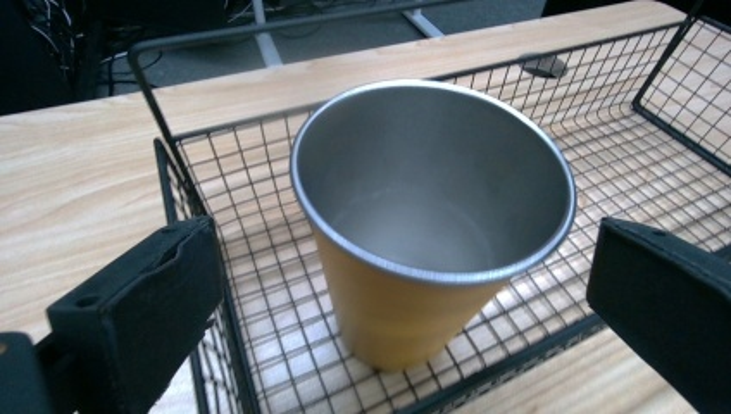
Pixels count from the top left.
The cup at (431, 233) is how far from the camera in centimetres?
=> 18.5
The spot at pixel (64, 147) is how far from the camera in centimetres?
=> 27.5
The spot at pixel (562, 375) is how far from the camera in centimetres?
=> 18.5
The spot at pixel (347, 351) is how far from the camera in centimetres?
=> 18.8
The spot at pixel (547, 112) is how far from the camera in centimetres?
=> 31.9
